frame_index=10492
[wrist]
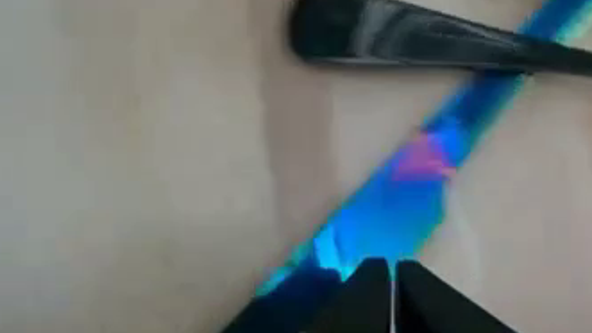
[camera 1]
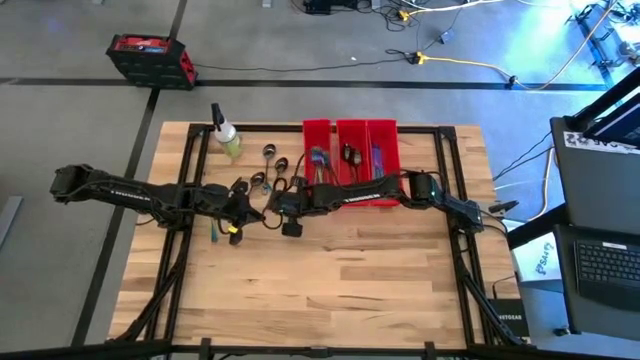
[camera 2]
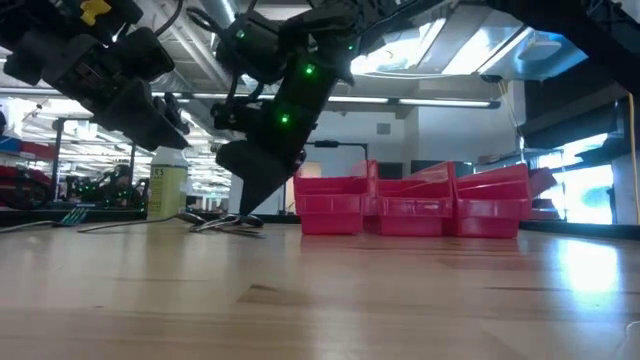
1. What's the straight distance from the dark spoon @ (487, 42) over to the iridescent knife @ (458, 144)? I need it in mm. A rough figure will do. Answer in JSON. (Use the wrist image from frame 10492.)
{"result_mm": 26}
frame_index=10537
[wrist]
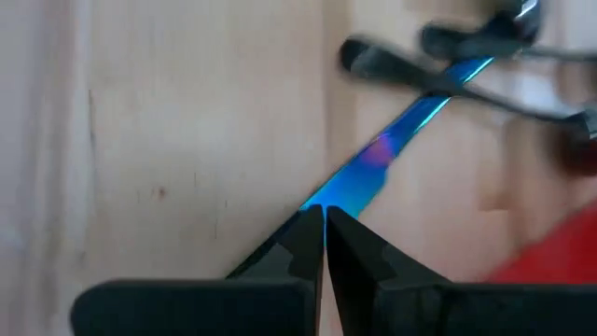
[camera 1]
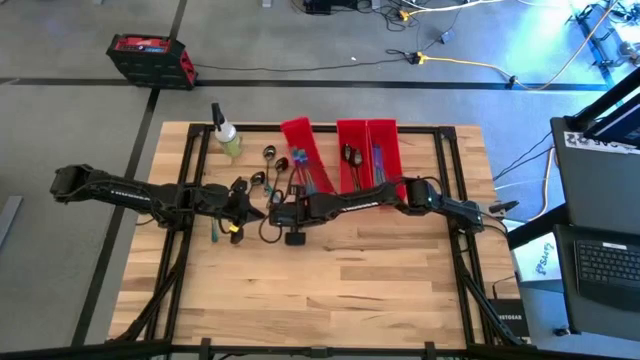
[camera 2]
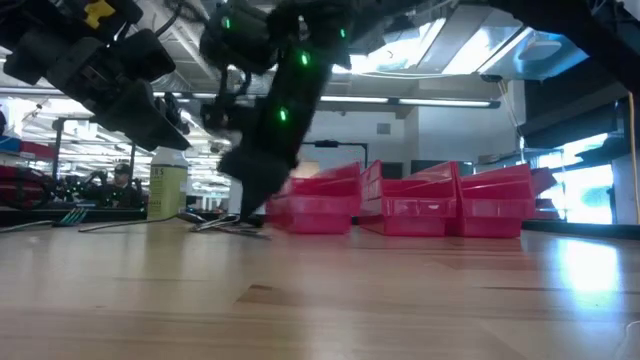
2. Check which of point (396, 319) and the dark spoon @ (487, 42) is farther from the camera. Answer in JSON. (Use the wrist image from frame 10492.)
{"result": "dark spoon @ (487, 42)"}
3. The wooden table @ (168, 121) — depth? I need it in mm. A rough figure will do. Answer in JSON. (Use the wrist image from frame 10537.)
{"result_mm": 114}
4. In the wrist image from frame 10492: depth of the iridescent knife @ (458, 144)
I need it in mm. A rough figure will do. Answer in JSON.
{"result_mm": 133}
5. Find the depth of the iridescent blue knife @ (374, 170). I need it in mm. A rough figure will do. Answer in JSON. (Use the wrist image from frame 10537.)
{"result_mm": 140}
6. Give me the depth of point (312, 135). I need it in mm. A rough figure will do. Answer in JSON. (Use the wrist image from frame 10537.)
{"result_mm": 133}
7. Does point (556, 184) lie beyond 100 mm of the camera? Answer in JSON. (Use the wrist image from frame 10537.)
{"result": true}
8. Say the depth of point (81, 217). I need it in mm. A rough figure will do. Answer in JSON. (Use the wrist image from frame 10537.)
{"result_mm": 102}
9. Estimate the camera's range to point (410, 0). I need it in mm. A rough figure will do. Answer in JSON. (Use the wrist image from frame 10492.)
{"result_mm": 141}
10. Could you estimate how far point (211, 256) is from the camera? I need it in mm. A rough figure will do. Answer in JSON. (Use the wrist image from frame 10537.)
{"result_mm": 116}
